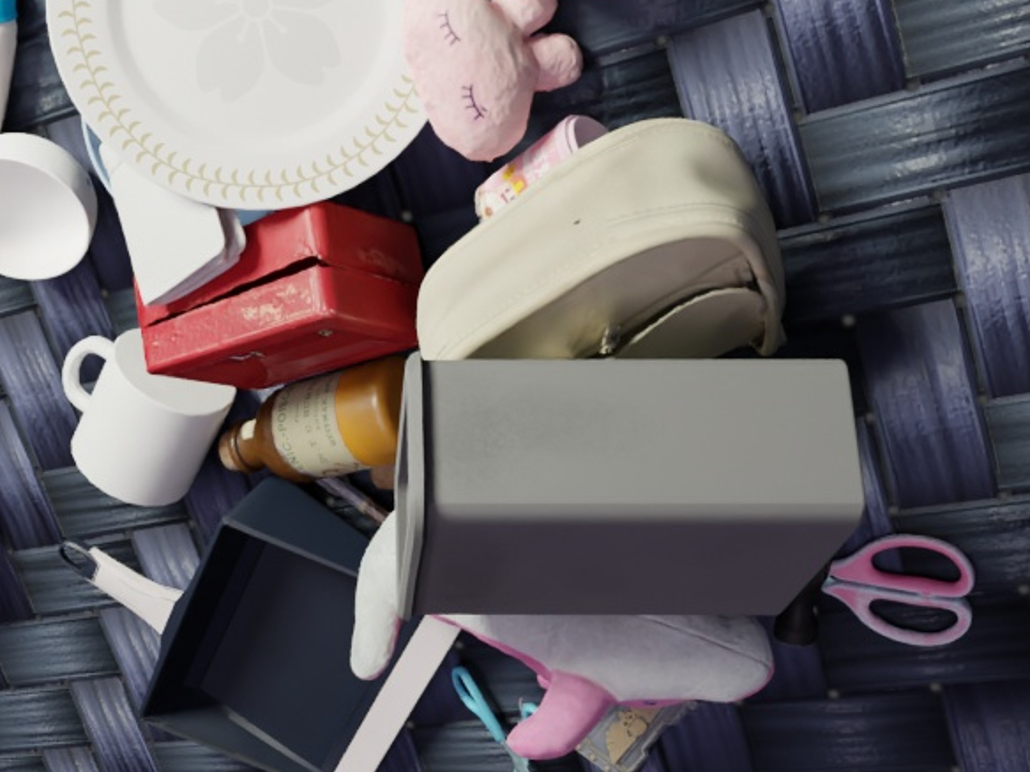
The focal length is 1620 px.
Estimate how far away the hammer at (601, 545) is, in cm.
105.0
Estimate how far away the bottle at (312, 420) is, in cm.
109.5
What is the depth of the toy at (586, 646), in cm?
102.4
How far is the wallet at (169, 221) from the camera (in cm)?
99.1
